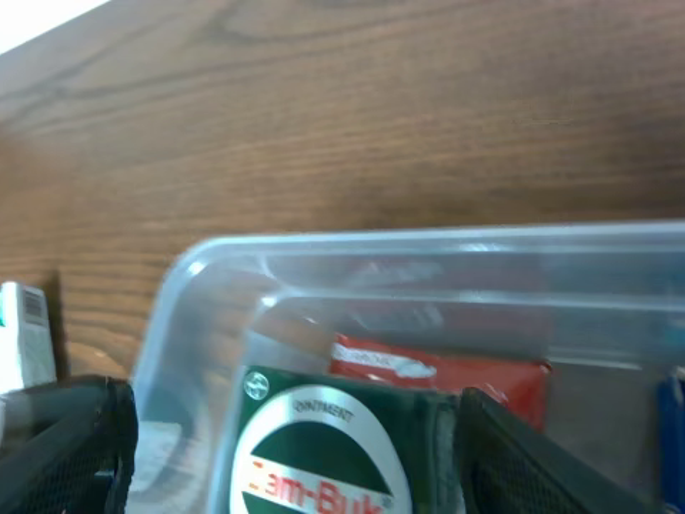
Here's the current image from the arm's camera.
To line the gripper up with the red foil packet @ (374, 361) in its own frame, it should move 2.6 cm right and 2.4 cm down.
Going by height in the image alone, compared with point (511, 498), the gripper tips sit higher.
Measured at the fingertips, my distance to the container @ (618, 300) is 8.3 cm.
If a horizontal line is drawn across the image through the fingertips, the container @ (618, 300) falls above it.
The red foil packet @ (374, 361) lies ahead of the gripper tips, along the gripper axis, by 5.2 cm.
